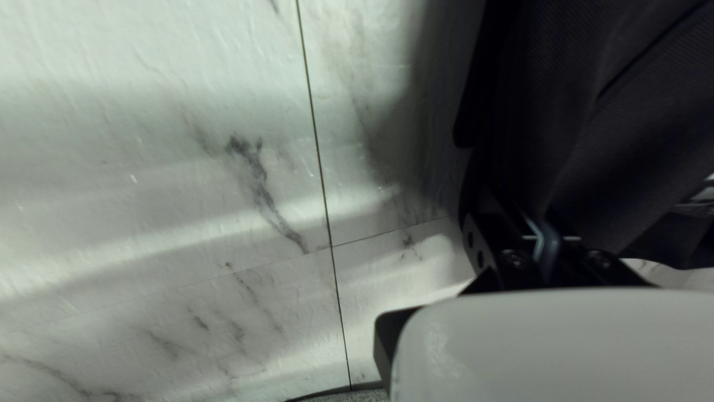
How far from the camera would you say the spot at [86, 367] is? 19.4 centimetres
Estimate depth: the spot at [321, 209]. 17.7 centimetres
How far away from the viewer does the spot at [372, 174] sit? 17.4 centimetres
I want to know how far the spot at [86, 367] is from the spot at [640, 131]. 27.7 centimetres
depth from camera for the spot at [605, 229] 18.4 centimetres
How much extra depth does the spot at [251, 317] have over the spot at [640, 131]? 4.4 centimetres
